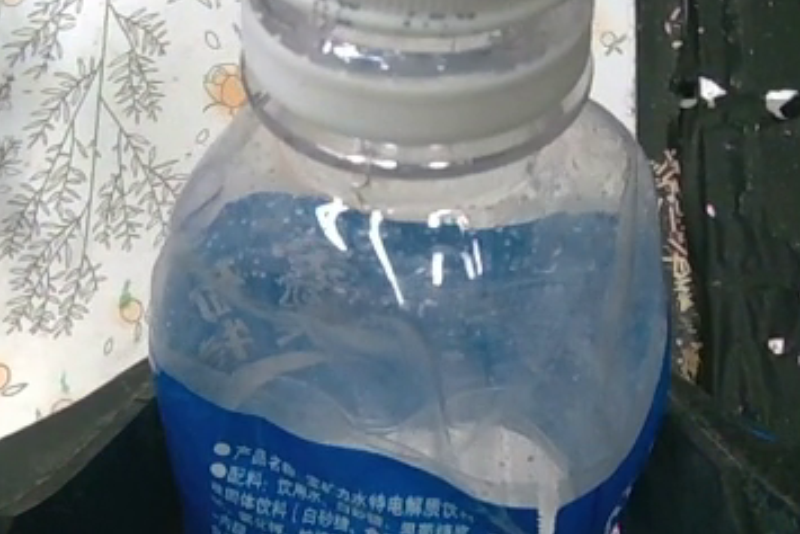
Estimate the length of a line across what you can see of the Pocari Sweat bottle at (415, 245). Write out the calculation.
Physical size ≈ 5.9 cm
Endpoints: (165, 245), (659, 245)
Apparent size = 659 - 165 = 494 px
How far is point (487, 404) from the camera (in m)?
0.094
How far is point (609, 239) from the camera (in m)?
0.098
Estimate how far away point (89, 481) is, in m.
0.092
